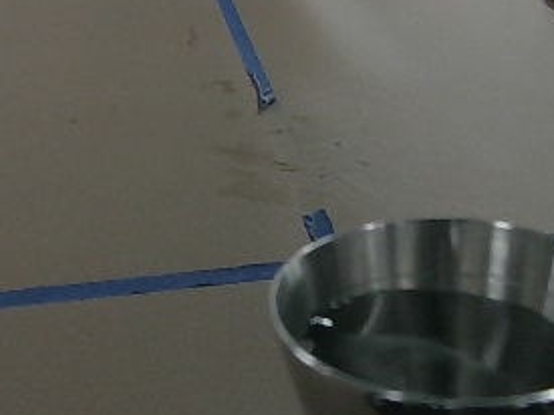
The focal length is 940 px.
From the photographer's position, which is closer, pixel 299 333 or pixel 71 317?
pixel 299 333

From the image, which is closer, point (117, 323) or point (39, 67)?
point (117, 323)

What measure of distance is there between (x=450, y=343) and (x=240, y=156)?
0.274 metres

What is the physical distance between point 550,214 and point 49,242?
200mm

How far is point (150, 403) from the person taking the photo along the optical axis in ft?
0.938

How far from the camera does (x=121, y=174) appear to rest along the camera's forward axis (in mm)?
420

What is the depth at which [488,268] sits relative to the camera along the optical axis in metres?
0.172

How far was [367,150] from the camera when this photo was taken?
0.440m

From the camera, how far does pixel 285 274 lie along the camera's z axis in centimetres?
16.2

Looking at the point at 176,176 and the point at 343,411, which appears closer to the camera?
the point at 343,411

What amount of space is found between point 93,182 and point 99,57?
16.2 cm

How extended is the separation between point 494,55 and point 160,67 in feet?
0.658

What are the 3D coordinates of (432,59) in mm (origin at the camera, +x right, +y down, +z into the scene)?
(93, -88, 551)

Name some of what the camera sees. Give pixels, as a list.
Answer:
- jigger [456,385]

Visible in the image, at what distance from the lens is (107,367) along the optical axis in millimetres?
301

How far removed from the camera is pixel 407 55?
21.96 inches

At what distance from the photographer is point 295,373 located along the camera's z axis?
0.502ft

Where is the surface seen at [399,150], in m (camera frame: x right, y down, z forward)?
(0.058, -0.027, 0.440)
